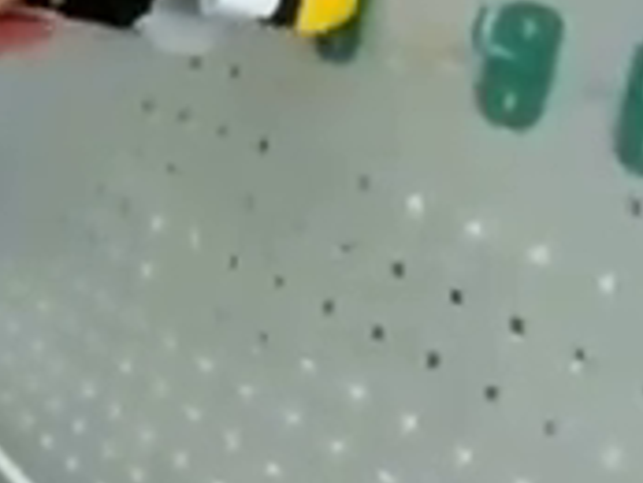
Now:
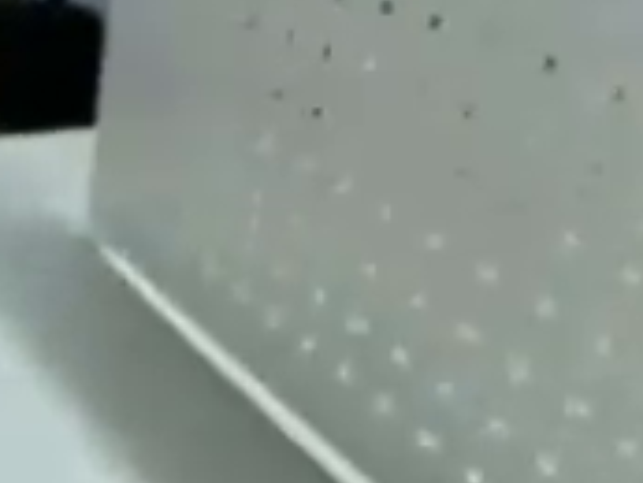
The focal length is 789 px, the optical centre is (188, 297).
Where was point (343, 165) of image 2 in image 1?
[111, 328]
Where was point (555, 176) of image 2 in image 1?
[259, 347]
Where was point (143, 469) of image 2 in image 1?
out of view
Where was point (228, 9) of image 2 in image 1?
[29, 190]
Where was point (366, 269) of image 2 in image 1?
[127, 411]
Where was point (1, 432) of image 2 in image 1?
out of view
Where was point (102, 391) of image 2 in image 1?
out of view
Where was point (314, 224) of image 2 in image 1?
[89, 373]
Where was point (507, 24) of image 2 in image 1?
[228, 228]
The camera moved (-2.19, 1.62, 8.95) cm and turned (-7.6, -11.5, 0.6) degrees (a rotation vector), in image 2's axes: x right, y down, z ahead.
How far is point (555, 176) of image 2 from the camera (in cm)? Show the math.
Match in image 1: (259, 347)
Lens distortion: too large to triangulate
Depth ≈ 23.4 cm
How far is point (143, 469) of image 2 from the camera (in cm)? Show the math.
Match in image 1: out of view, so can't triangulate
Depth ≈ 34.1 cm
